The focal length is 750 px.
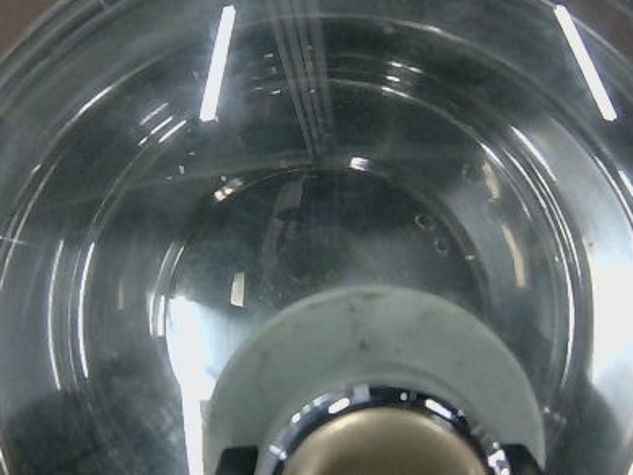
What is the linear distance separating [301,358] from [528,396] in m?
0.049

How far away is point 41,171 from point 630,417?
184 mm

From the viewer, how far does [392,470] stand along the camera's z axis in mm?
134

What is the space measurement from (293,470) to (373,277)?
145 mm

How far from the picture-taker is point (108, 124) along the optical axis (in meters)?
0.217

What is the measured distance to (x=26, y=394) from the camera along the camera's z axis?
0.722 ft

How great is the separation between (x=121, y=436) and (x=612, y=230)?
0.161m

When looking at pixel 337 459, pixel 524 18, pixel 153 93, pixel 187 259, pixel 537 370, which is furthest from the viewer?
pixel 537 370

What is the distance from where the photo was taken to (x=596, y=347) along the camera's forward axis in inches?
9.47

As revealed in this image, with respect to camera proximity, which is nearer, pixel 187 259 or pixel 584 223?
pixel 584 223

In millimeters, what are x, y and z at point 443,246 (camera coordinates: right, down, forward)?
(48, 3, 283)

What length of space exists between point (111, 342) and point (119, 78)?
8.5 cm

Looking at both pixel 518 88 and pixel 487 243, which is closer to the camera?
pixel 518 88

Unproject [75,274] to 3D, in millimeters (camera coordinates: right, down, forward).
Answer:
(-74, 11, 232)

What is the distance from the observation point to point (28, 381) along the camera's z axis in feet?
0.724

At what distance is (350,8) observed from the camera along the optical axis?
0.669ft

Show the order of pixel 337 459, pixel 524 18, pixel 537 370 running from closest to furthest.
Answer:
pixel 337 459 < pixel 524 18 < pixel 537 370

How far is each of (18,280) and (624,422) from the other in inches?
7.18

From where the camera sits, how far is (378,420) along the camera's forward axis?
13.6cm

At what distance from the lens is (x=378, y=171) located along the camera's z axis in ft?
0.891

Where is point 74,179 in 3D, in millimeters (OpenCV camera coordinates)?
(-71, -17, 219)

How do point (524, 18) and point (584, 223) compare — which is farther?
point (584, 223)

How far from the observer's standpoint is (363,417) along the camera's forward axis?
136mm
